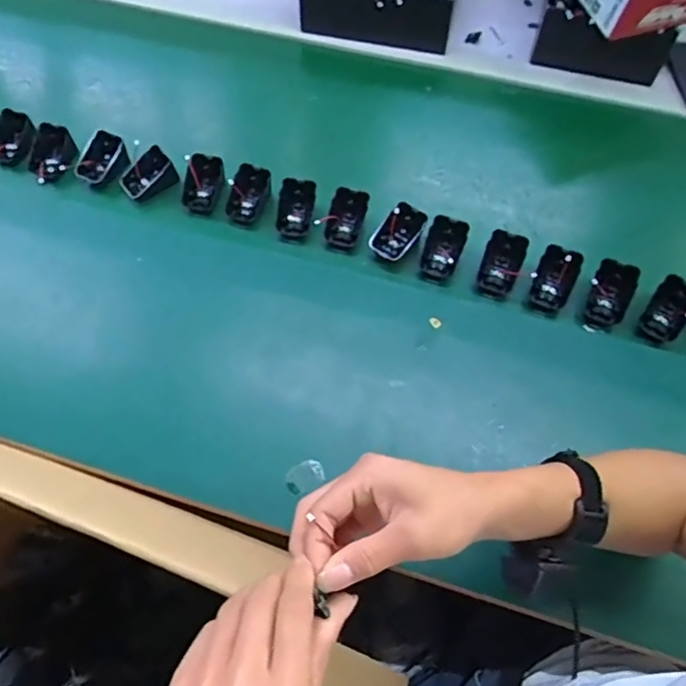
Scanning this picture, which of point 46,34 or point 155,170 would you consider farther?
point 46,34

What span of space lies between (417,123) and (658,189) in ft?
1.19

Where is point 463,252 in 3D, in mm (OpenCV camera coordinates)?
(140, -105, 655)

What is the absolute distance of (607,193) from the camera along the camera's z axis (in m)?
0.88

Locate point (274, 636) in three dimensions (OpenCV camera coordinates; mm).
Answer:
(-35, 151, 290)

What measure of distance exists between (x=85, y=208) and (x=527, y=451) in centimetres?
61.2

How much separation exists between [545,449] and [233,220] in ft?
1.48

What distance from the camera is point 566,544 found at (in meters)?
0.41

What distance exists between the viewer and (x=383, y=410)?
61.0 cm

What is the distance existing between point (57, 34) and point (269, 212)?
0.82m

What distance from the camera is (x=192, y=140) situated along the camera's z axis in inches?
49.12

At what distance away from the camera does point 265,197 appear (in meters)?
0.70

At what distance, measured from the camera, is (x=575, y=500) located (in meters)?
0.40

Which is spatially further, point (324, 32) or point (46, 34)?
point (46, 34)

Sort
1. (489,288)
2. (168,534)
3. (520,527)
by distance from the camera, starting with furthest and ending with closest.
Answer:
1. (489,288)
2. (168,534)
3. (520,527)

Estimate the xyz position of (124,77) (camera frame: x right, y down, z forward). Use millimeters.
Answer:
(-462, -562, 1197)

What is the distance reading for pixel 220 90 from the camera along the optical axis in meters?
1.12

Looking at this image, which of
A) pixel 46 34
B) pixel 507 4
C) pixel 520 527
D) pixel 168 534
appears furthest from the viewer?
pixel 46 34

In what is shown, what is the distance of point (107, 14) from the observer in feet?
3.55

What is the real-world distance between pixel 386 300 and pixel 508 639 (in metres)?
0.39

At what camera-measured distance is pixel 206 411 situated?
66.4 centimetres

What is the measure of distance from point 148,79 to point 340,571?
3.820 feet

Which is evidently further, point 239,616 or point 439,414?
point 439,414
